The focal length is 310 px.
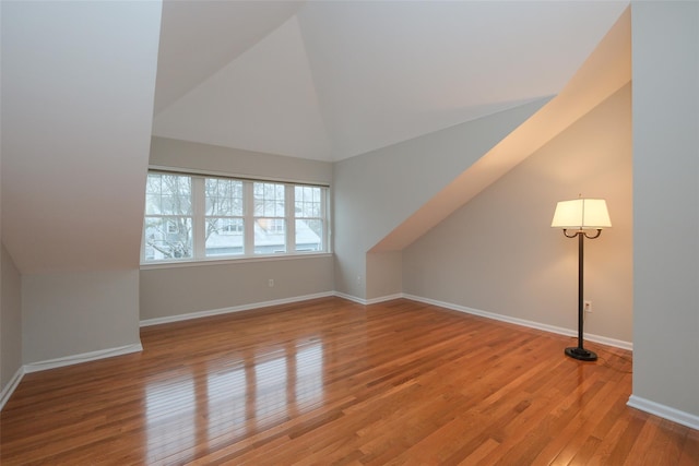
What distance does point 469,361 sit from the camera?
2.82m

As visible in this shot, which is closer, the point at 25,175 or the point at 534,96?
the point at 25,175

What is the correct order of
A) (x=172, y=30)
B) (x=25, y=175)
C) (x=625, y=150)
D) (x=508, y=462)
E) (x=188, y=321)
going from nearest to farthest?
1. (x=508, y=462)
2. (x=25, y=175)
3. (x=172, y=30)
4. (x=625, y=150)
5. (x=188, y=321)

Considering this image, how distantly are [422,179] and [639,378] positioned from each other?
271cm

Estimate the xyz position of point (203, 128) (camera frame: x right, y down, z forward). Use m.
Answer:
(-1.89, -1.36, 4.01)

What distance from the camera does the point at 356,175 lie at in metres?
5.02

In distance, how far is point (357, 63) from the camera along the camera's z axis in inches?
138

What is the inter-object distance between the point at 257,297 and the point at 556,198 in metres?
4.19

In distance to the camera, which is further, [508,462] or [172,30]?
[172,30]

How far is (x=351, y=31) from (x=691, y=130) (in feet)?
9.34

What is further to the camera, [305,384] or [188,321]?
[188,321]

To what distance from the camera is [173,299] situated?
13.3 ft

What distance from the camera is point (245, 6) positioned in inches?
107

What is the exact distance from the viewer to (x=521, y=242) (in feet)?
12.6

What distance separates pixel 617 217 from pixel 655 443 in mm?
2114

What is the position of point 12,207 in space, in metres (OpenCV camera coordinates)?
(-2.34, -0.17, 2.15)

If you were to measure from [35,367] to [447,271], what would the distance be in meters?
4.73

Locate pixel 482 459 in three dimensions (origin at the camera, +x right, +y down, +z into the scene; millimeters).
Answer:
(700, 1198, 1628)

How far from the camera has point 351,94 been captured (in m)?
3.96

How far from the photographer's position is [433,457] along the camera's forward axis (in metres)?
1.65

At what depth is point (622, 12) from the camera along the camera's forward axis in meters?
2.13

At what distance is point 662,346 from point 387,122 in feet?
11.1

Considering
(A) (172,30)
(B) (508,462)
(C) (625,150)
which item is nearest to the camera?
(B) (508,462)
